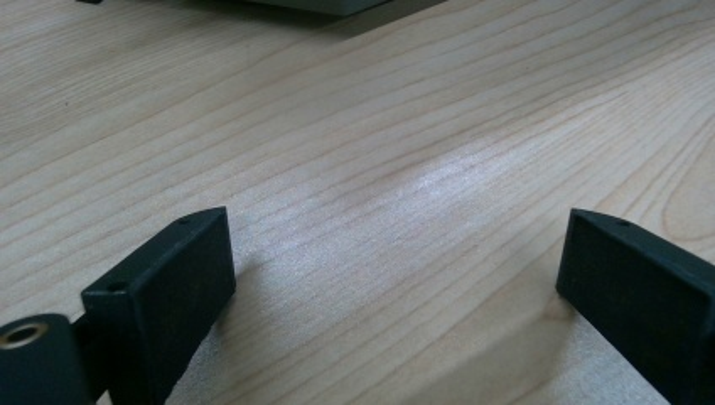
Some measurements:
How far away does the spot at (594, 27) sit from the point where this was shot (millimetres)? about 152 mm
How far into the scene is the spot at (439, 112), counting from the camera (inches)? about 5.2 in
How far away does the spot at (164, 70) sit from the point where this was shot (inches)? about 5.6 in
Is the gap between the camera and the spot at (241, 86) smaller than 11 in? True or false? true
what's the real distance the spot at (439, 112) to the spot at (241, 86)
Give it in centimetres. about 7.4 cm
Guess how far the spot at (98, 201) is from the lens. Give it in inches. about 4.6 in
